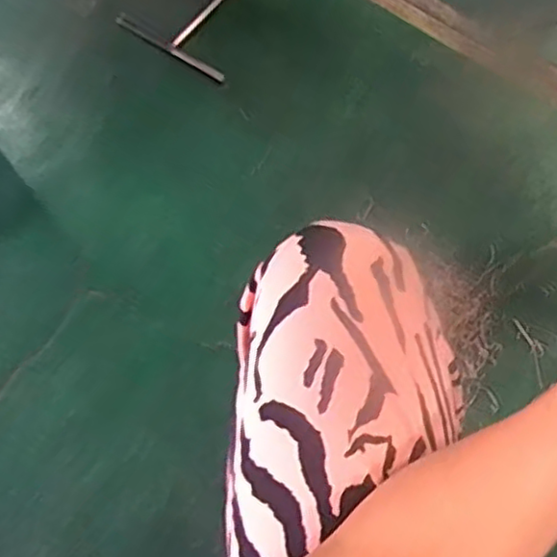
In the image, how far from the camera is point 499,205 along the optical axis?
79.2 cm

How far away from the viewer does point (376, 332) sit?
1.231ft

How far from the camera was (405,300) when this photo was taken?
39.1 centimetres

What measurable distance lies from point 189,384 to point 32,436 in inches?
6.83

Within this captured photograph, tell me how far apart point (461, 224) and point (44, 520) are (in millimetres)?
559

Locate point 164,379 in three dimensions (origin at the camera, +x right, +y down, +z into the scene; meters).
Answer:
(-0.121, 0.115, 0.814)

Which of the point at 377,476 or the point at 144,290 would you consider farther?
the point at 144,290

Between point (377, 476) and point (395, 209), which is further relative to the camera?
point (395, 209)

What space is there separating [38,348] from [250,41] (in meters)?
0.491

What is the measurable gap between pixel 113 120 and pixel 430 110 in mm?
430

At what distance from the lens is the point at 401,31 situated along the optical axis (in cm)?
90.9

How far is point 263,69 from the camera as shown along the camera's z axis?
944 millimetres

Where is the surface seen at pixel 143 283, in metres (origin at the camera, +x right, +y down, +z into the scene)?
(-0.151, 0.005, 0.854)

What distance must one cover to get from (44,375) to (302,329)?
54.0 centimetres

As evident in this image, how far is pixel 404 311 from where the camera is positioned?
389mm

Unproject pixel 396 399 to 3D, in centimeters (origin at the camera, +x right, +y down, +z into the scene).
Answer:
(6.9, 6.9, 37.8)

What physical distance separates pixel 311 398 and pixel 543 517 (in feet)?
0.445

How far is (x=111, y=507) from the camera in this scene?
767 mm

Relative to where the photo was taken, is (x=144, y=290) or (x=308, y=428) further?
(x=144, y=290)

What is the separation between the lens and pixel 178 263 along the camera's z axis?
0.855 m

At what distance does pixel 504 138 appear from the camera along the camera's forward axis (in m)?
0.827
